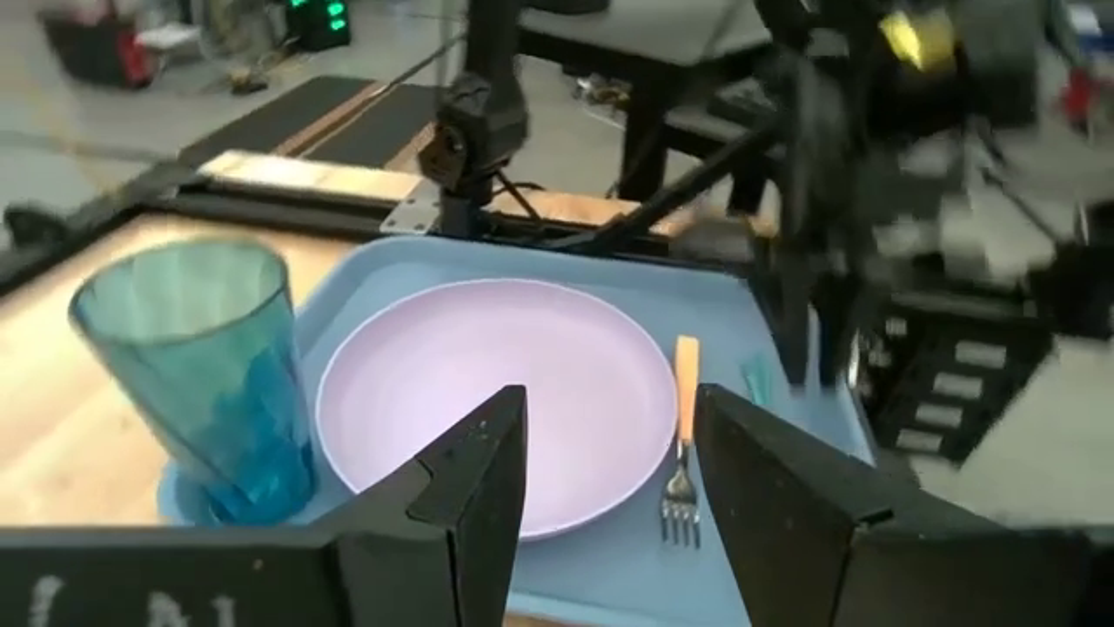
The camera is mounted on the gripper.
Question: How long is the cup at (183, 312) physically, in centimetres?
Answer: Probably 16.0cm.

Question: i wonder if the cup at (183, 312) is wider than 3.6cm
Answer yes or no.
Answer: yes

